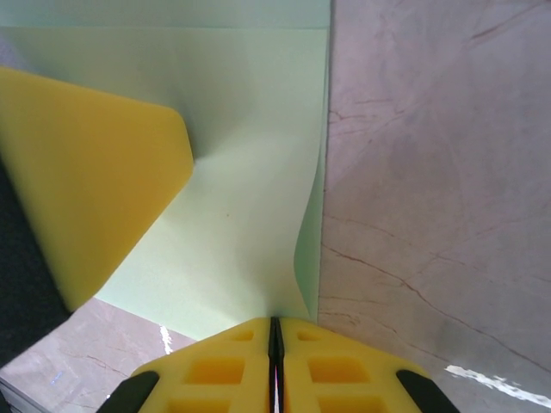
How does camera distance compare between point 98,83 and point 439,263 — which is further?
point 98,83

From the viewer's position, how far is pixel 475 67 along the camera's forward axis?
5.0cm

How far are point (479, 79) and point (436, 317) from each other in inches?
1.83

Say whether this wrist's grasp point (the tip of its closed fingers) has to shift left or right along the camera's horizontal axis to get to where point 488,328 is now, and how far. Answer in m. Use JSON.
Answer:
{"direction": "right", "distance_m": 0.041}

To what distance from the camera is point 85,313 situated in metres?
0.144

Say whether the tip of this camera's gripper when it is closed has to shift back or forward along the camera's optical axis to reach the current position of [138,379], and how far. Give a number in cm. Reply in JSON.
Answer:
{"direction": "back", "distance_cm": 3.2}

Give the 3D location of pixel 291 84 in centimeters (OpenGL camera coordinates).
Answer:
(0.4, 2.3, -6.4)

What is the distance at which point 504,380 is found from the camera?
0.069 metres

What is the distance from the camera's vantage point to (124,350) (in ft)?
0.466

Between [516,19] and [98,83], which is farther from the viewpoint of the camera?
[98,83]

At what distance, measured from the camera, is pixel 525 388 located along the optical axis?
0.221 feet

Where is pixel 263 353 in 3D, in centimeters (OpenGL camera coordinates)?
(-0.2, -3.0, -6.9)

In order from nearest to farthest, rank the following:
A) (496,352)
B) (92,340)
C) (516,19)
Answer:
(516,19), (496,352), (92,340)

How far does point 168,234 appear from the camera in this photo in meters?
0.098

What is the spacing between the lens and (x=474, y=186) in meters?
0.057

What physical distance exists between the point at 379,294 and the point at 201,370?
0.134ft

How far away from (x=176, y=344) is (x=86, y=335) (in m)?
0.061

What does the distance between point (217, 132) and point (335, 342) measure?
53 mm

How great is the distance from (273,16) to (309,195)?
3.5 cm

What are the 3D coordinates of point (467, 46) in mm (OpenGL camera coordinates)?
(29, 24, -49)

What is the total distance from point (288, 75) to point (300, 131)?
1.1 cm

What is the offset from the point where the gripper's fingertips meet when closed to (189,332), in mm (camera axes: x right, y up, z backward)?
(-29, -7, -21)

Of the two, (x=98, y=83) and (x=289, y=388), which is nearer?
(x=289, y=388)

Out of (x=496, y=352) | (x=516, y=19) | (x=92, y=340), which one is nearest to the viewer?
(x=516, y=19)

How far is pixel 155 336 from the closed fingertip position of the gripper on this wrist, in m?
0.057

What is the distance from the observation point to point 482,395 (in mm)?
72

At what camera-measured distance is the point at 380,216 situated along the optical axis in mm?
66
